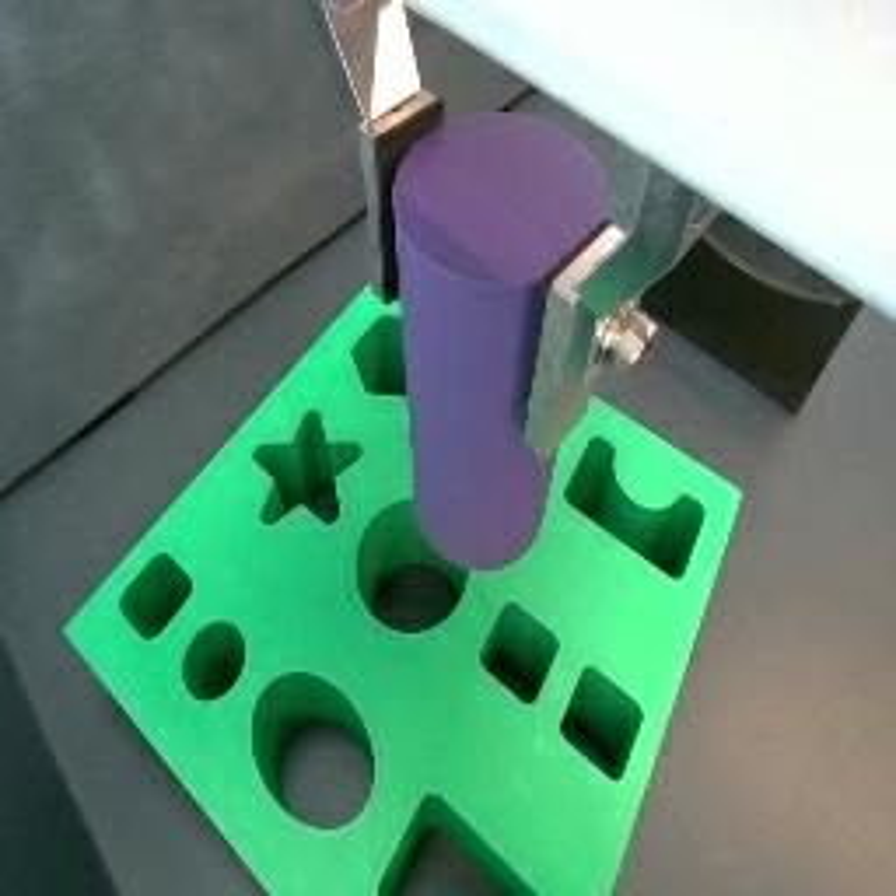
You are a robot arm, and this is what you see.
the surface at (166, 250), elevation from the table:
0.041 metres
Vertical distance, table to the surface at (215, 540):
0.049 metres
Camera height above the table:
0.275 metres
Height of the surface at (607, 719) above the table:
0.024 metres
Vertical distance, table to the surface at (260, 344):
0.000 metres
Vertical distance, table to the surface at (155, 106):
0.090 metres
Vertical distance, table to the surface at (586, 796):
0.049 metres
